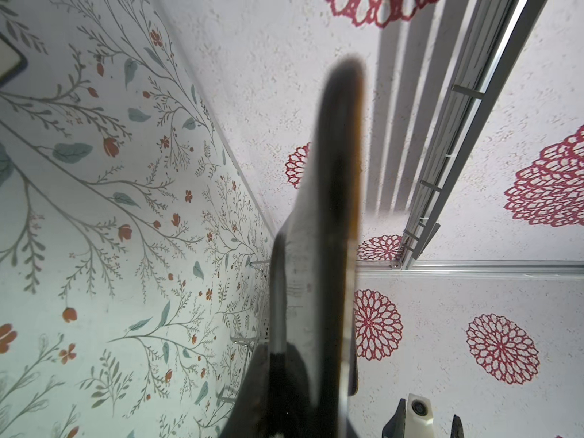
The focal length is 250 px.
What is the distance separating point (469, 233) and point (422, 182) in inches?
16.64

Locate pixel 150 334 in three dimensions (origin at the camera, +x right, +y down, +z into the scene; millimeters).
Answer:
(-150, 114, 258)

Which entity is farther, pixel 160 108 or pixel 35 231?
pixel 160 108

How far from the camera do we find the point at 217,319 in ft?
1.291

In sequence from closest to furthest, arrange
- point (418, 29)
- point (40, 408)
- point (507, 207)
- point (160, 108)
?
point (40, 408), point (160, 108), point (418, 29), point (507, 207)

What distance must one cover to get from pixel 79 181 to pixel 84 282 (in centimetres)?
7.6

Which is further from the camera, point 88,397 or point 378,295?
point 378,295

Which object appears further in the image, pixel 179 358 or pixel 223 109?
pixel 223 109

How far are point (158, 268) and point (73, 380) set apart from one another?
11.0 centimetres

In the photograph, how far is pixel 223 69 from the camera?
385mm

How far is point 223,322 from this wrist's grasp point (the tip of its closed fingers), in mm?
357

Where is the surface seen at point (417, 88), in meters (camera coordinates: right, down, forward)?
(0.198, -0.194, 0.390)

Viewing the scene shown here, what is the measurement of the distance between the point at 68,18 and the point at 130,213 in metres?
0.154

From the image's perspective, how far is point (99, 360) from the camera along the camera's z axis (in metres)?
0.203

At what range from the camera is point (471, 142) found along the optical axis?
30.6cm

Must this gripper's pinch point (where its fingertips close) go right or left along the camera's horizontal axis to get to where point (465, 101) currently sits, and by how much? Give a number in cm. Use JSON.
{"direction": "right", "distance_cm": 19.6}

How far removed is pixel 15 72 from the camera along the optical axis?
0.126 meters

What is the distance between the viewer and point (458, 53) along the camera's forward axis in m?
0.348

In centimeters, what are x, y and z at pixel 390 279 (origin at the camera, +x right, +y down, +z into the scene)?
(34.9, 20.1, 88.5)

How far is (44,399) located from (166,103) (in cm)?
28.0

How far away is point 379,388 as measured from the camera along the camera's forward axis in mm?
732

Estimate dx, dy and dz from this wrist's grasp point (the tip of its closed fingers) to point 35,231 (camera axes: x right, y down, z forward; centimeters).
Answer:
(-17.2, -4.2, 6.9)

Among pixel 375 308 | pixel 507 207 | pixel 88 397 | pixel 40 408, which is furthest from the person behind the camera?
pixel 375 308

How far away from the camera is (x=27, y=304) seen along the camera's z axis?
15.7 centimetres

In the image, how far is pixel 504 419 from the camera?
0.648m

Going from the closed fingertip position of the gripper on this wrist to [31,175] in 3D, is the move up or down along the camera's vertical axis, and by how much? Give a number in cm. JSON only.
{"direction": "up", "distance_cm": 7.8}

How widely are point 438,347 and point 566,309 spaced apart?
1.246ft
